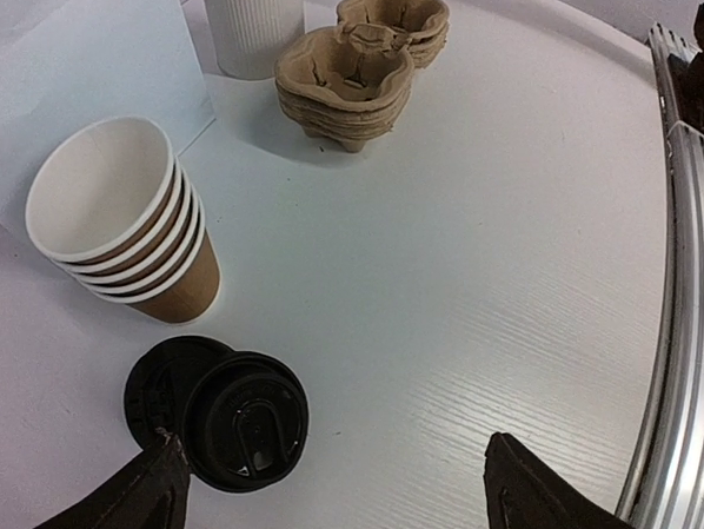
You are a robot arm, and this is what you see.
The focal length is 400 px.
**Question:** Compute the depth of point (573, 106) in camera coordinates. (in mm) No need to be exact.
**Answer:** 408

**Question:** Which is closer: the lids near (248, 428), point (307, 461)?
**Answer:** lids near (248, 428)

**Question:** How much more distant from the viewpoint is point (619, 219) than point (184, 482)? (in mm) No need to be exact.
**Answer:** 252

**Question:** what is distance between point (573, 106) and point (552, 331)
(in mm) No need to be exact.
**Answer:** 290

